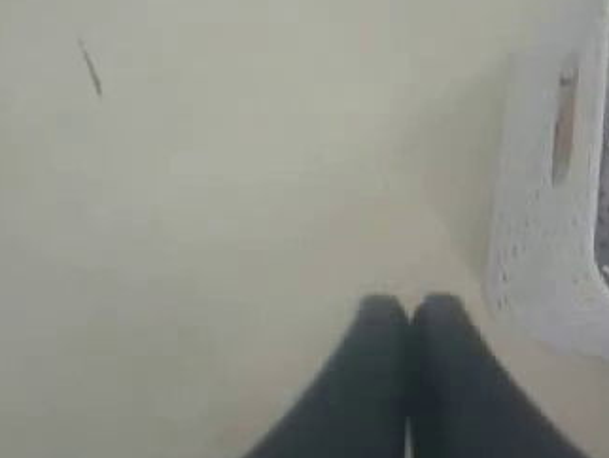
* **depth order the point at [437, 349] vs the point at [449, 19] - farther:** the point at [449, 19]
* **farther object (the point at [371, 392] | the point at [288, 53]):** the point at [288, 53]
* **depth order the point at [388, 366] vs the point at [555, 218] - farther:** the point at [555, 218]
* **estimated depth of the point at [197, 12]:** 14 inches
